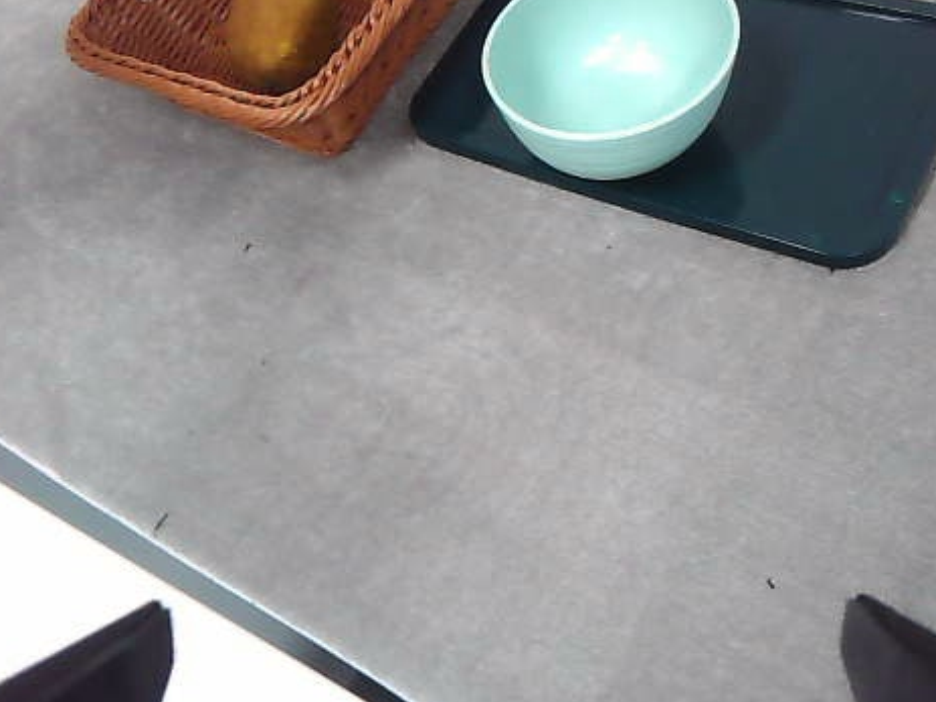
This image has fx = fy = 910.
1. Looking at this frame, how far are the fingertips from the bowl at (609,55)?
around 41.1 cm
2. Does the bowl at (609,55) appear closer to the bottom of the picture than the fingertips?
no
